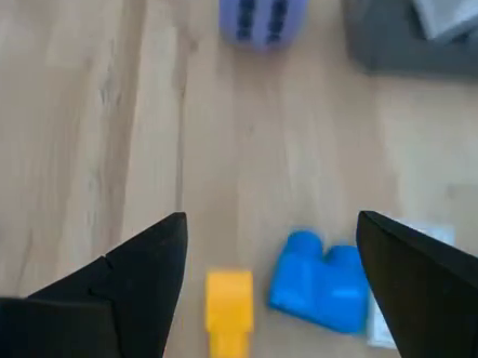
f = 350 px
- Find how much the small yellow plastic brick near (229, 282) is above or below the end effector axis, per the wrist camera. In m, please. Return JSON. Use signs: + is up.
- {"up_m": -0.101}
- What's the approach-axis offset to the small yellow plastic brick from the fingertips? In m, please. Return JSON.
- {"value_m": 0.097}
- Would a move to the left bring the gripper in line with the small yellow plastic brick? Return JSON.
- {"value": true}
